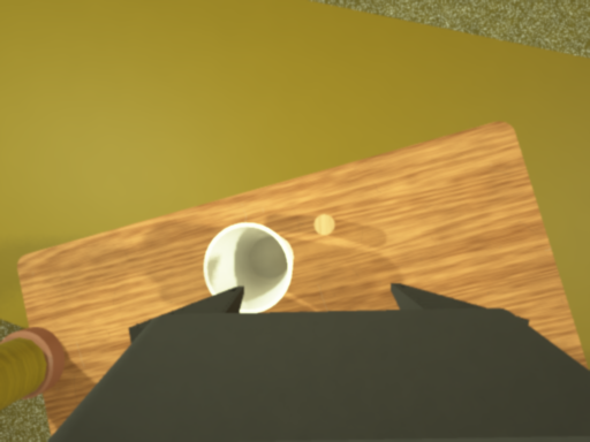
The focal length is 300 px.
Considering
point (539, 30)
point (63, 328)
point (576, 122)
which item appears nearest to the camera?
point (576, 122)

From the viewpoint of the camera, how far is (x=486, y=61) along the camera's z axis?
0.354 metres

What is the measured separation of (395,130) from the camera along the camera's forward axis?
0.364 metres

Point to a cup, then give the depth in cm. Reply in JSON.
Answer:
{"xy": [249, 265], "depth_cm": 37.1}

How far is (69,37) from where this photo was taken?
1.384 feet

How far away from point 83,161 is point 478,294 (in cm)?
54.0

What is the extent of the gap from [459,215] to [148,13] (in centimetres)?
48.8

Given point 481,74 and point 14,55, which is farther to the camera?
point 14,55

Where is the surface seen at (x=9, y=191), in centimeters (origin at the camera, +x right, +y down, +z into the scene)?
(-40.9, -4.2, 42.6)

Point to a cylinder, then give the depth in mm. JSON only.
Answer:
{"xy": [324, 225], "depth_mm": 314}

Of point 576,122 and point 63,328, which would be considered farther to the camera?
point 63,328

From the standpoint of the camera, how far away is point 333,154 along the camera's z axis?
0.373 metres

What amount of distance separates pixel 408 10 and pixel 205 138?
53.06 inches

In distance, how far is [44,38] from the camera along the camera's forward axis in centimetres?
42.7

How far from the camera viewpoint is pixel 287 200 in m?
0.378

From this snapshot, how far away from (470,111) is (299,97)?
0.208 m

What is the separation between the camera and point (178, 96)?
1.311 ft

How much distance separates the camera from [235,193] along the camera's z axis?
38.6 cm

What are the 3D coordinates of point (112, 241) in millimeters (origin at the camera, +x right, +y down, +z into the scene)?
(-249, 27, 405)
